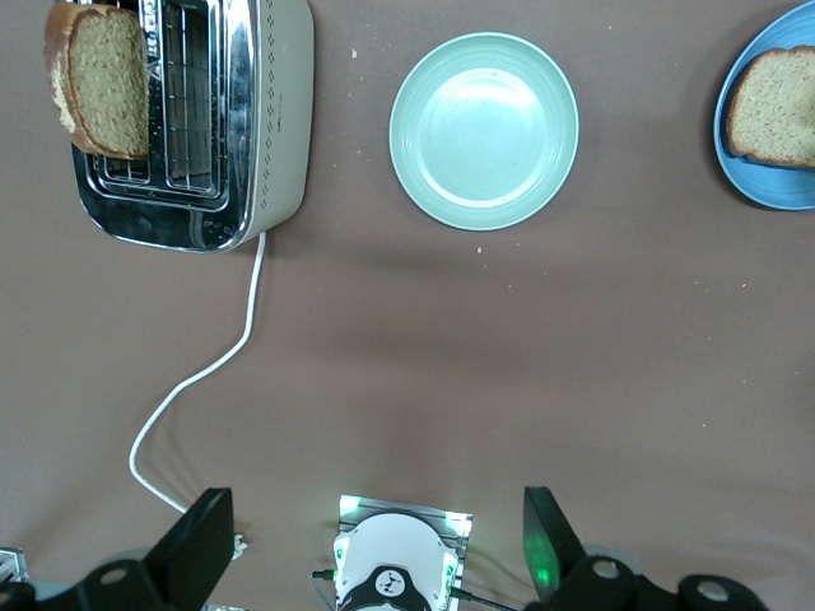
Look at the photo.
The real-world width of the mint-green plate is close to 7.9 inches.
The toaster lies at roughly 16.5 inches from the camera.
